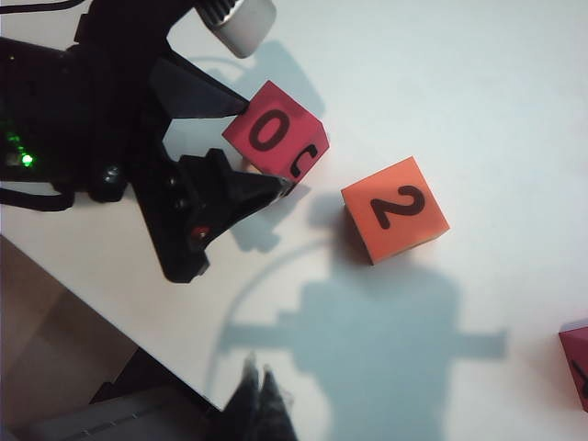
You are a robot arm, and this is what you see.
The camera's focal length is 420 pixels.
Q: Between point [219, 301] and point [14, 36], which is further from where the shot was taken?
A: point [14, 36]
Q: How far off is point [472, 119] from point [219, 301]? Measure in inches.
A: ~9.3 inches
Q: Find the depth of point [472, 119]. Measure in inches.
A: ~12.3 inches
